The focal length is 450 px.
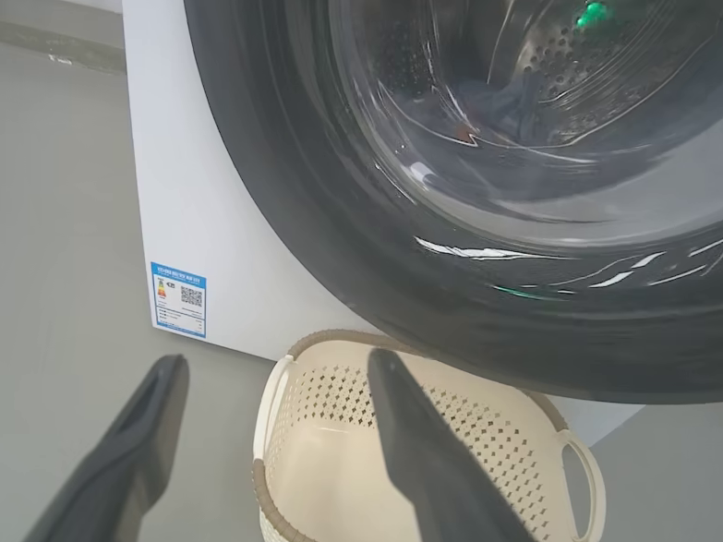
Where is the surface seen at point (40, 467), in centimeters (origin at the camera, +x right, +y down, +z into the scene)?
(-31.3, 19.4, 39.3)

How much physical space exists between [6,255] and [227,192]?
1.359 ft

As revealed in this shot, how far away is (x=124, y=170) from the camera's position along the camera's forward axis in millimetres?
711

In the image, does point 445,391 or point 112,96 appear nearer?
point 445,391

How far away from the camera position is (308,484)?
0.466 m

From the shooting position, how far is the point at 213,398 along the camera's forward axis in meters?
0.501

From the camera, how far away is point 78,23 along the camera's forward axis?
0.826m

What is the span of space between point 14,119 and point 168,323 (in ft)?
1.802

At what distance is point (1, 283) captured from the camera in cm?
53.2

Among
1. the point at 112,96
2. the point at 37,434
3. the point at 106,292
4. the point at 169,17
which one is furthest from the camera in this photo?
the point at 112,96

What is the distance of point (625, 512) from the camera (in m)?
0.541

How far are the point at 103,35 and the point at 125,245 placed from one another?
1.608 ft

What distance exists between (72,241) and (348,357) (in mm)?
443

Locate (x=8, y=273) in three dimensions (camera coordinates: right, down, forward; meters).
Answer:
(-0.476, 0.003, 0.546)

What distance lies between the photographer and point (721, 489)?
60.4 centimetres

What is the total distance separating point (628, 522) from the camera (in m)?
0.533

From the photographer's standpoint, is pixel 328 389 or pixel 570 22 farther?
pixel 328 389

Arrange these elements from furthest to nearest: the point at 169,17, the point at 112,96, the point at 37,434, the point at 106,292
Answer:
the point at 112,96
the point at 106,292
the point at 37,434
the point at 169,17

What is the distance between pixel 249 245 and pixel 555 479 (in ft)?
1.136

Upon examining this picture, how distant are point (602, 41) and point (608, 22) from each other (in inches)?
0.43

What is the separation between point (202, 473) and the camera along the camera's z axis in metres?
0.437

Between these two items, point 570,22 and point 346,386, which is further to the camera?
point 346,386

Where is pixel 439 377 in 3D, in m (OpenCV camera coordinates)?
(0.077, 0.110, 0.480)
